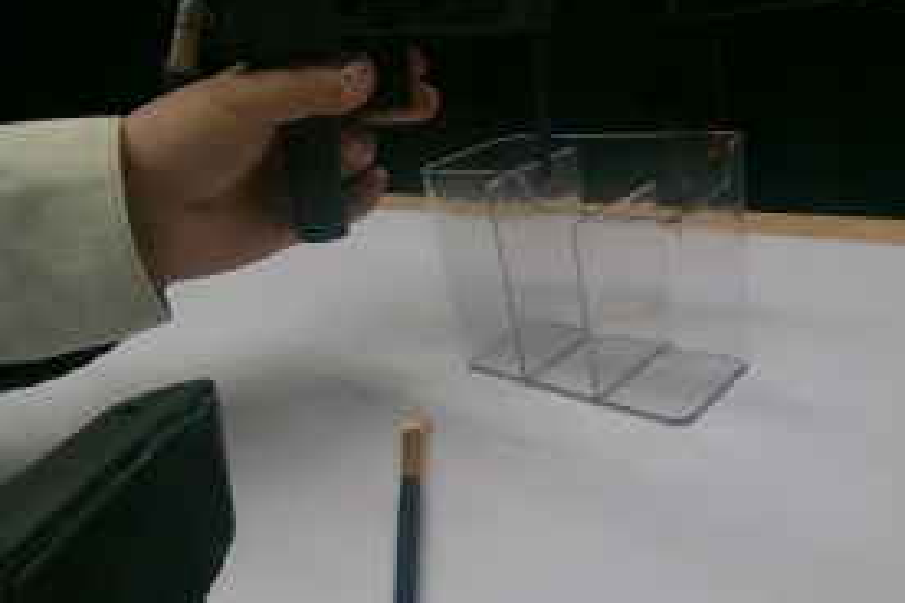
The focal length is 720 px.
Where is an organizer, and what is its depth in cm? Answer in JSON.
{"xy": [585, 221], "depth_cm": 26.7}
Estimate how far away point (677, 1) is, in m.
1.81
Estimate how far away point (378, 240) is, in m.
0.60
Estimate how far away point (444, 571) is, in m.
0.23
